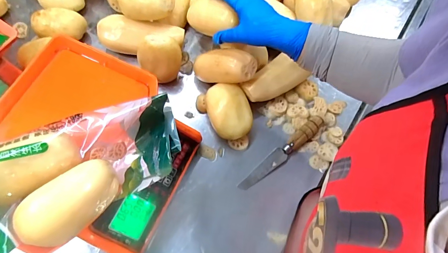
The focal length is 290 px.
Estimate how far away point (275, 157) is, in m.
0.53
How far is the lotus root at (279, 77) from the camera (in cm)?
57.1
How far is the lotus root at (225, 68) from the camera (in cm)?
54.3
